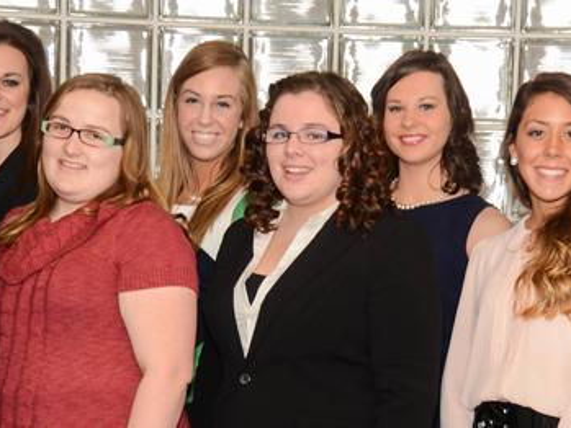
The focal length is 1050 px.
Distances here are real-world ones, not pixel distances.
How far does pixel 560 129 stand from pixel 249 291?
767 mm

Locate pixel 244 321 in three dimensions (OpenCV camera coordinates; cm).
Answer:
(-8, 22, 215)

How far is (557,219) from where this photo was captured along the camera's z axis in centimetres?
227

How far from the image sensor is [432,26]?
3.73 m

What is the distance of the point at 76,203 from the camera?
2065mm

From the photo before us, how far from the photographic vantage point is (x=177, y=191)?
2930 mm

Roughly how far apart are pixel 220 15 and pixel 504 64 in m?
1.02

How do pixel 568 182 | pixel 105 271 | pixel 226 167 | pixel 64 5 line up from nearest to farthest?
pixel 105 271, pixel 568 182, pixel 226 167, pixel 64 5

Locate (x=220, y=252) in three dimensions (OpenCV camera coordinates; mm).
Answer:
(-148, 87, 2375)

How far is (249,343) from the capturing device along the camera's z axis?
2.13 metres

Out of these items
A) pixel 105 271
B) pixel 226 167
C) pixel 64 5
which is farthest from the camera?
pixel 64 5

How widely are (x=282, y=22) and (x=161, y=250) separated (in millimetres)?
1918

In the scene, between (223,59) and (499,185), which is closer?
(223,59)

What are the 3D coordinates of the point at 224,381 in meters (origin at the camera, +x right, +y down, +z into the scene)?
(-0.13, 0.35, 2.18)

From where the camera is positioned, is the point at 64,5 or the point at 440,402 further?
the point at 64,5

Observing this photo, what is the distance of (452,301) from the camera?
2.58 metres

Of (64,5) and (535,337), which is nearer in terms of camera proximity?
(535,337)

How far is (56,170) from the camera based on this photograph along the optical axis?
2021mm

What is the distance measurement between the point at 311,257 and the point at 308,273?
1.5 inches

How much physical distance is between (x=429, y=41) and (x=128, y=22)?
41.8 inches

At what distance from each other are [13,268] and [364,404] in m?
0.73

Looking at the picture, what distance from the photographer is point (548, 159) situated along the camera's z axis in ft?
7.55

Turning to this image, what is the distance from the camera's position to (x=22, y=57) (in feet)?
9.23
